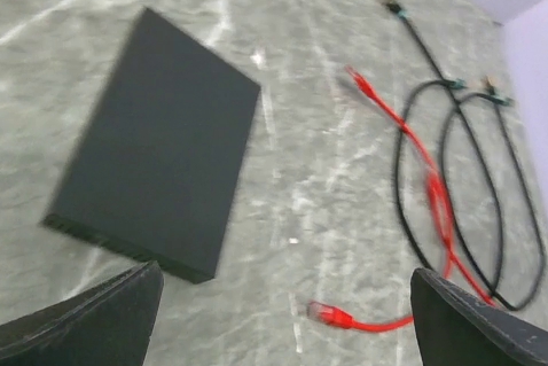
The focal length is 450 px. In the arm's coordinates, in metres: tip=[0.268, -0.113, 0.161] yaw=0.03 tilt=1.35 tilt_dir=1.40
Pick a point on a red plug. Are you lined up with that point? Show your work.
Red plug: at (323, 313)
Where the gripper would land if lowered vertically: (117, 328)
Gap right in the image ≈ 0.160 m
Gap up in the image ≈ 0.030 m
Image right, in the arm's axes = (cos(yaw), sin(yaw)) = (cos(0.03), sin(0.03)) = (1.000, 0.030)
Image up, in the arm's axes = (-sin(yaw), cos(yaw)) = (-0.030, 1.000)
Move = gap right × image right + gap up × image up = 0.160 × (1.000, 0.030) + 0.030 × (-0.030, 1.000) = (0.159, 0.035) m
Target = tip + move = (0.268, -0.113) + (0.159, 0.035) = (0.427, -0.078) m
Length of the move = √(0.159² + 0.035²) = 0.163 m
Lined up (within 0.02 m)? 0.163 ≥ 0.02, so no
